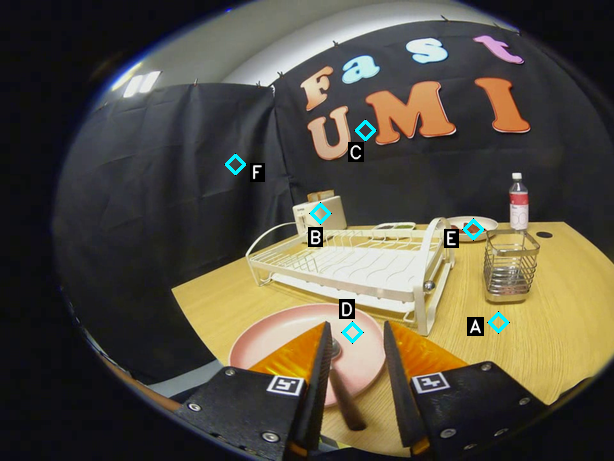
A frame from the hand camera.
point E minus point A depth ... 317 mm
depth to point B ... 726 mm
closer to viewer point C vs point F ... point C
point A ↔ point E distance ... 427 mm
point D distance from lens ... 222 mm
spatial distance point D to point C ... 912 mm
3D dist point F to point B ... 700 mm
